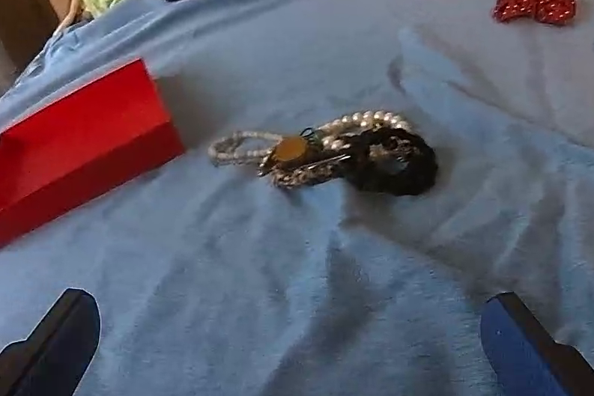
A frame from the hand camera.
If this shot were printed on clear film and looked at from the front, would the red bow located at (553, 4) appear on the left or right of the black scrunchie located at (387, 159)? Right.
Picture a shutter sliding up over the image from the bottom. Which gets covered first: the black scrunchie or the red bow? The black scrunchie.
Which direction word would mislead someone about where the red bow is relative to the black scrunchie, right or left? Left.
